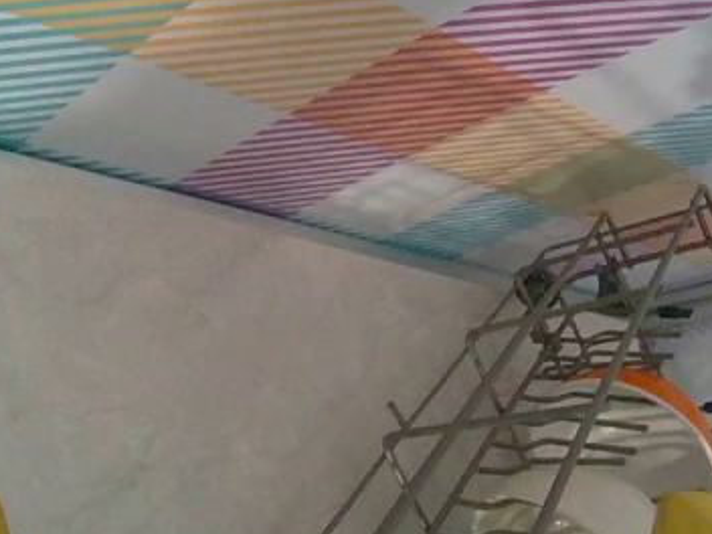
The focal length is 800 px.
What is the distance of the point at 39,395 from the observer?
32.7 cm

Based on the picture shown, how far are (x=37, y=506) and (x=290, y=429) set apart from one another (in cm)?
14.5

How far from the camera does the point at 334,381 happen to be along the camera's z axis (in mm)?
462

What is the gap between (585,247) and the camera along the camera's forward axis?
0.585 metres

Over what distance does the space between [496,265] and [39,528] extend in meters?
0.409

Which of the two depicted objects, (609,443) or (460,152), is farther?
(609,443)

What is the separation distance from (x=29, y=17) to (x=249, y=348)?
0.206 metres

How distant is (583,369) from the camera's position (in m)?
0.608

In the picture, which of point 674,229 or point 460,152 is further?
point 674,229

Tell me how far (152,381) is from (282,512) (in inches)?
3.93

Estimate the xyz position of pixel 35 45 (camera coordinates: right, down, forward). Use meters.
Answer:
(-0.121, -0.083, 0.291)

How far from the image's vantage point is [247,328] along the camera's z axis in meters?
0.422

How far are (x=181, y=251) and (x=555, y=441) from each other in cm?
26.4

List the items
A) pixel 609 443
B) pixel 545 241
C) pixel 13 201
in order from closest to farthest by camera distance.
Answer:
pixel 13 201
pixel 609 443
pixel 545 241

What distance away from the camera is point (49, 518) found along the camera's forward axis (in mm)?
317

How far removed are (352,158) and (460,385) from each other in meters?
0.199

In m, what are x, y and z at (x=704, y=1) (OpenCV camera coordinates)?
(0.141, -0.108, 0.321)

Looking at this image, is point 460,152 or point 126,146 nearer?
point 126,146

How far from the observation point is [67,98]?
1.085ft

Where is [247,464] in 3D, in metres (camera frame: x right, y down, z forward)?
(-0.054, 0.098, 0.399)

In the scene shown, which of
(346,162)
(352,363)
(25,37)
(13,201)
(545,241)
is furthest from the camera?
(545,241)

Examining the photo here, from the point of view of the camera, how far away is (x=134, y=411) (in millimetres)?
358

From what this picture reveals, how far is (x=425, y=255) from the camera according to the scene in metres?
0.574
